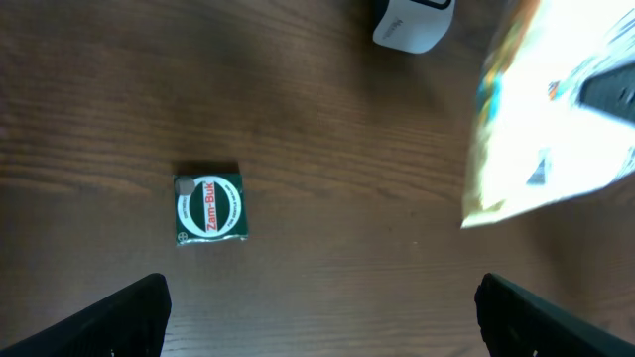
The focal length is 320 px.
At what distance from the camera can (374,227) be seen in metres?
0.38

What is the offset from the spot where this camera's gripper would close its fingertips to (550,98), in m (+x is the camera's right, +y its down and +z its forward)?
(0.118, -0.075, 0.067)

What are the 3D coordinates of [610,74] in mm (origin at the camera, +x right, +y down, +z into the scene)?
(148, -53, 163)

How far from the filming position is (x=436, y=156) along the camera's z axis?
0.42 metres

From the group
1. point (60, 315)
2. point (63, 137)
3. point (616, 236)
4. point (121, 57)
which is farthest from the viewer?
point (616, 236)

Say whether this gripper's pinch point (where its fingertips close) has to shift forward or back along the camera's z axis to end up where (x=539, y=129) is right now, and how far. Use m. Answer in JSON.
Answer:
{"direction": "forward", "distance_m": 0.073}

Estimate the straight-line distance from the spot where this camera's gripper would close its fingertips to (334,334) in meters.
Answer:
0.28

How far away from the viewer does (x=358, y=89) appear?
398 millimetres

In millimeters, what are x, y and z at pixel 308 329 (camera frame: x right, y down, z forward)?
(-12, 155, 330)

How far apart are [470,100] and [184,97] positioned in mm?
380

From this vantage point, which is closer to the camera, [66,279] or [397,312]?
[66,279]

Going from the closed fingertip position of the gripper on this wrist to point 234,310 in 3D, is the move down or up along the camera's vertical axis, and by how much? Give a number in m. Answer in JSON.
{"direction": "down", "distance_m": 0.093}

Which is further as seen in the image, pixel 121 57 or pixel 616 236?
pixel 616 236

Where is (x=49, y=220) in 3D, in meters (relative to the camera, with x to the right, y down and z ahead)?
(-0.230, 0.035, 0.271)

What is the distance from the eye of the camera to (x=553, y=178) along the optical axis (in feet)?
0.59

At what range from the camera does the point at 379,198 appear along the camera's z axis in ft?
1.26

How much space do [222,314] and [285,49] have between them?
293 millimetres

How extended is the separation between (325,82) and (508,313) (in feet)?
1.12

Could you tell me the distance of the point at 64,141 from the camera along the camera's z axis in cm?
28.4

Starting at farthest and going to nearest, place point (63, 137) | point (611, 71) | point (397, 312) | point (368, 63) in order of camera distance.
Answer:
point (368, 63) → point (397, 312) → point (63, 137) → point (611, 71)

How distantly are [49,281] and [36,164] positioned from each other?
0.10 m

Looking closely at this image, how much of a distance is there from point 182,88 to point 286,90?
0.11 m

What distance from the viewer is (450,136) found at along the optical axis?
0.44 m

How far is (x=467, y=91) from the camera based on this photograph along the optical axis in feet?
1.51

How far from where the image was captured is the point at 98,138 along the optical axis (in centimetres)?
29.3

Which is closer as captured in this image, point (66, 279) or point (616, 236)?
point (66, 279)

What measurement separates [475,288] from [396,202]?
15.6 centimetres
